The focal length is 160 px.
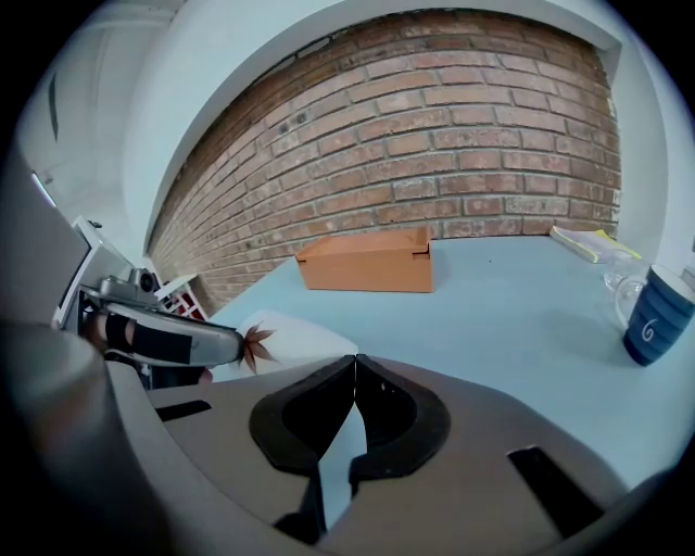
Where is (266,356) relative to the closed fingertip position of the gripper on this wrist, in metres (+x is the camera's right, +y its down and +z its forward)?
(-0.062, 0.012, 0.008)

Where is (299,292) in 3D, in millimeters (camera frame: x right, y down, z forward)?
(-113, 36, 336)

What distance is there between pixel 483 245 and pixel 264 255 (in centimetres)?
79.2

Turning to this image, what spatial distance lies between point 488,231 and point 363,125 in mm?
434

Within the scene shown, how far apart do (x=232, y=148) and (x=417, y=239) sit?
0.77m

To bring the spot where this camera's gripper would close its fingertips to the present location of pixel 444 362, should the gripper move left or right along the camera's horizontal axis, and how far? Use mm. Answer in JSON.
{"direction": "right", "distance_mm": 97}

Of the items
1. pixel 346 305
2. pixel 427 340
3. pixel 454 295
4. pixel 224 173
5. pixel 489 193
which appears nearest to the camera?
pixel 427 340

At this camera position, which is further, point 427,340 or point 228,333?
point 427,340

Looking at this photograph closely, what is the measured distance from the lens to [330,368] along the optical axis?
0.09 meters

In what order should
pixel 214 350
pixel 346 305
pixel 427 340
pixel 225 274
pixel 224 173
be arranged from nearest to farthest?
pixel 214 350
pixel 427 340
pixel 346 305
pixel 224 173
pixel 225 274

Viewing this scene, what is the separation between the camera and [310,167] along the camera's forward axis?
43.8cm

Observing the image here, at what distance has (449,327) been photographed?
17.2 cm

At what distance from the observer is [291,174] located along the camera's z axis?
46.5cm

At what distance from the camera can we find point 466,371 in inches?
4.76

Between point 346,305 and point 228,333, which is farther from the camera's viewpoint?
point 346,305

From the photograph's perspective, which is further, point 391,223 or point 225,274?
point 225,274

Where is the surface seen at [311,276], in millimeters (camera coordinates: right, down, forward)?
(-79, 1, 308)

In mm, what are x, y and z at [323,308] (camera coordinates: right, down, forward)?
(-49, 55, 266)

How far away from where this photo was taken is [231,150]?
0.48m

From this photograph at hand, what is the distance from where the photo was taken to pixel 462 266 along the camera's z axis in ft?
0.90

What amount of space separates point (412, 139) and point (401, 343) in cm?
44.9

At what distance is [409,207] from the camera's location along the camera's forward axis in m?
0.41

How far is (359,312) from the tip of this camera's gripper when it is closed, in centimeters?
13.1

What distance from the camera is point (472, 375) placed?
0.12 metres

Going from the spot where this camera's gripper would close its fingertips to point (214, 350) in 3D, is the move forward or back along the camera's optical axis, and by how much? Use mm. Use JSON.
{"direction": "back", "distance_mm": 23}

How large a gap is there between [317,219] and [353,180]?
172mm

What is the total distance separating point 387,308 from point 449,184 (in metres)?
0.36
